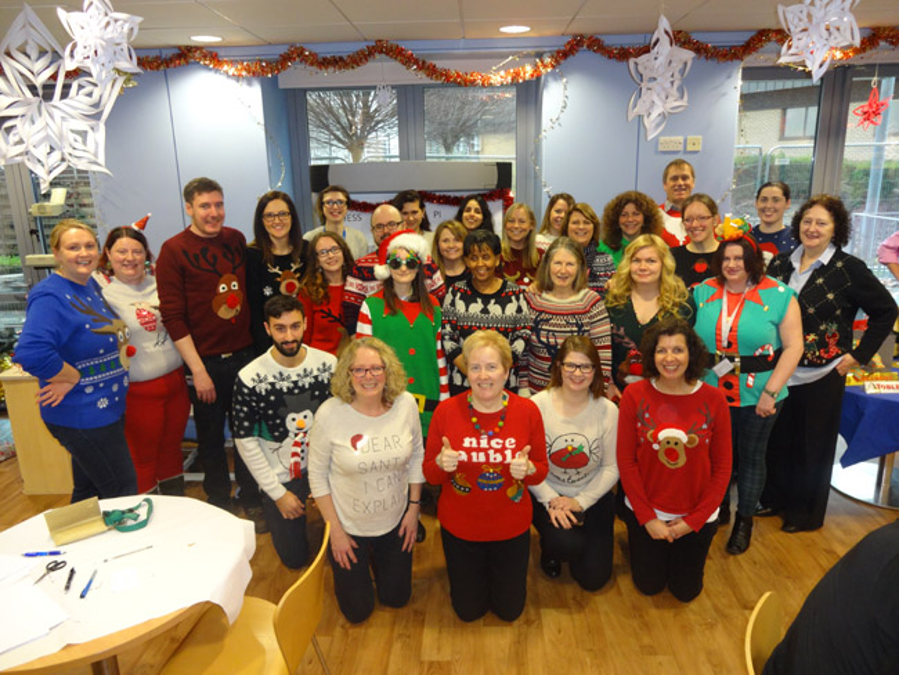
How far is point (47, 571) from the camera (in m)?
1.81
